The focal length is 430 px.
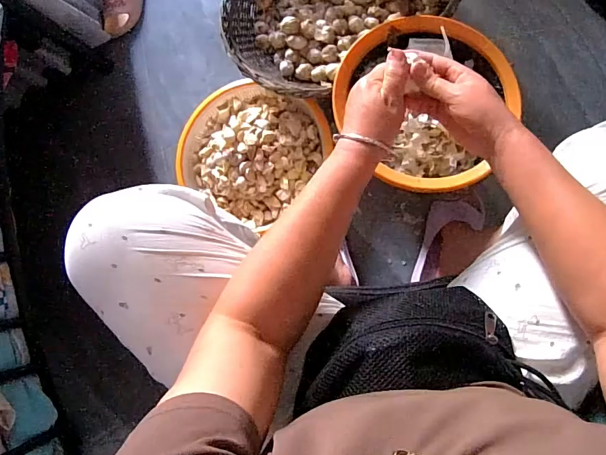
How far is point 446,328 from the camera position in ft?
1.18

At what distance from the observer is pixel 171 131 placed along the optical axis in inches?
37.56

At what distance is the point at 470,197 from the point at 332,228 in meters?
0.51

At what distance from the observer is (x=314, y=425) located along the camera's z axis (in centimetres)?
25.6

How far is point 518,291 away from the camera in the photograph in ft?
1.32

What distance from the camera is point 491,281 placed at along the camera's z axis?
430 millimetres

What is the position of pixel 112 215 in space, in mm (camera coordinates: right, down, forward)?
(-195, -15, 407)

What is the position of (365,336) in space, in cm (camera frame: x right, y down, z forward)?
(5.4, 9.4, 36.3)

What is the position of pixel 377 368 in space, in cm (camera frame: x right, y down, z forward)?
(6.2, 11.9, 34.7)

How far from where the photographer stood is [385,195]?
2.843ft

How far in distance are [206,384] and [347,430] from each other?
0.11 metres

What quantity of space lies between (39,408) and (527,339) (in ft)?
2.04

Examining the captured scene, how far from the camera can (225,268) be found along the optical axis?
0.44 m

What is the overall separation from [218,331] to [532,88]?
82.3cm

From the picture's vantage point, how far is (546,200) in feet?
1.08

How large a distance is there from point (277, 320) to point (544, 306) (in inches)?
10.66

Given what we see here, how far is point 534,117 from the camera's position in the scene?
79.9 centimetres
